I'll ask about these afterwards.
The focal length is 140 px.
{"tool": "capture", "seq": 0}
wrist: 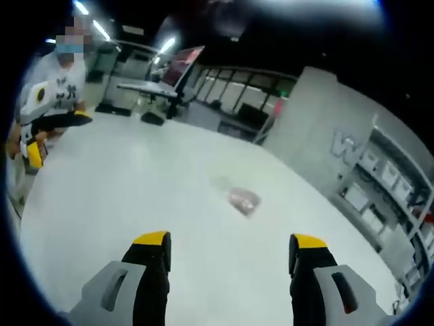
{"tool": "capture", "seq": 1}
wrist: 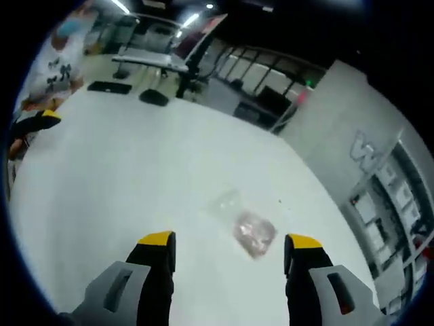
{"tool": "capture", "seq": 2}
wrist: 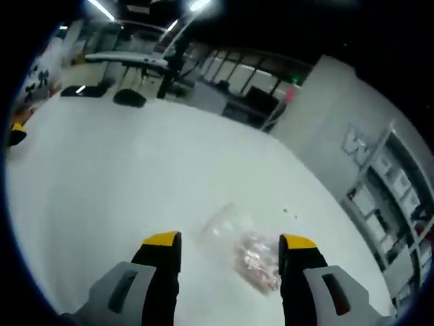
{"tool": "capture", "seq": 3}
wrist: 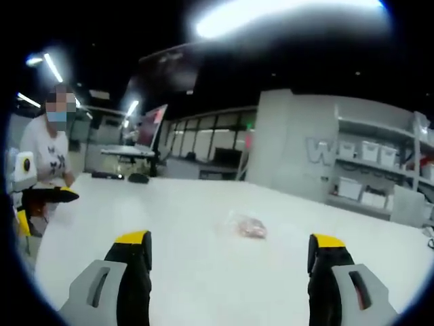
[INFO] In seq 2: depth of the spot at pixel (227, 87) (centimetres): 219.3
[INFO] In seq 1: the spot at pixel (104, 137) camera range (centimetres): 19.3
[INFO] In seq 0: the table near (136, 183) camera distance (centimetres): 21.6
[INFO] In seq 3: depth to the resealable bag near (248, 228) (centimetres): 32.5
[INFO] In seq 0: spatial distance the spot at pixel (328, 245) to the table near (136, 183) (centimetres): 52.3
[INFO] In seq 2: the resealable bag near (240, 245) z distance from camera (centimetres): 17.0
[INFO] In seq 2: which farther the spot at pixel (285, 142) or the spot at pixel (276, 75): spot at pixel (276, 75)
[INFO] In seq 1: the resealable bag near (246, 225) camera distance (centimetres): 23.0
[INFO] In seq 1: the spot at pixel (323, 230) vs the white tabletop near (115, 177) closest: white tabletop near (115, 177)
